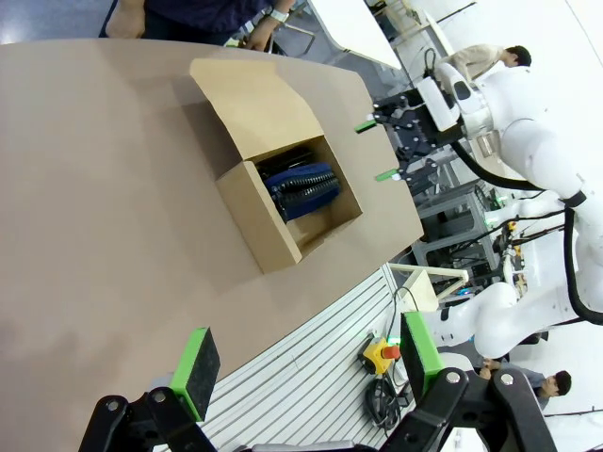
**Question:** Can you tell if the box at [256, 210] is more than 0.23 meters away from the camera?
(A) Yes (B) No
**Answer:** (A) Yes

**Question:** When you look at this photo, can you tell me which of the two, point [215, 217] or the yellow-and-red stop button at [385, 353], is positioned farther away from the camera that took it?
(A) point [215, 217] (B) the yellow-and-red stop button at [385, 353]
**Answer:** (B) the yellow-and-red stop button at [385, 353]

**Question:** Report the depth value at point [453, 286].
(A) 0.675 meters (B) 1.460 meters
**Answer:** (B) 1.460 meters

**Question:** Check which of point [330, 169] and point [61, 382] is farther from the camera.
(A) point [61, 382] (B) point [330, 169]
**Answer:** (B) point [330, 169]

**Question:** Which has more distance from the camera: point [499, 203] or point [48, 363]?
(A) point [48, 363] (B) point [499, 203]
**Answer:** (B) point [499, 203]

**Question:** What depth does the camera see point [320, 326] at?
(A) 0.476 meters (B) 0.838 meters
**Answer:** (B) 0.838 meters

